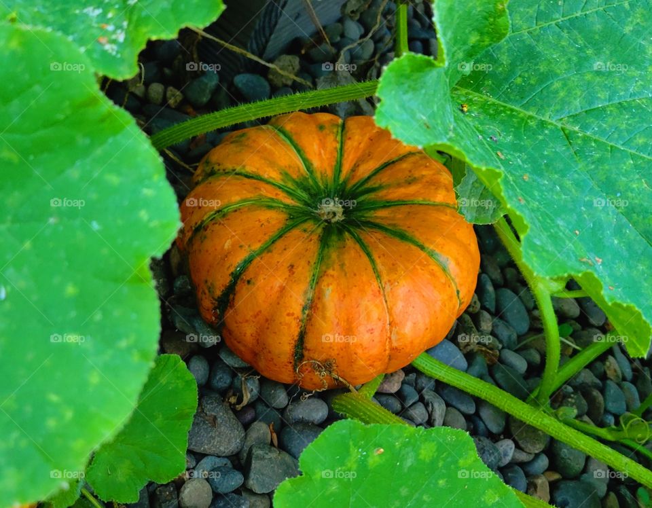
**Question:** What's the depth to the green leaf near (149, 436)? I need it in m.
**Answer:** 0.605 m.

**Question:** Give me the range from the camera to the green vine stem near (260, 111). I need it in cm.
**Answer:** 63.6 cm.

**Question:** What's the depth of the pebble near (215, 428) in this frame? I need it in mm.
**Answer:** 685 mm.

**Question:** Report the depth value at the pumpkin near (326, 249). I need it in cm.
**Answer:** 66.3 cm.

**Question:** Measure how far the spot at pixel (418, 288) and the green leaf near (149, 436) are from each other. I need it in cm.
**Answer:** 19.0 cm.

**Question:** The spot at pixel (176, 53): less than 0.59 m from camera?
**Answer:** No.

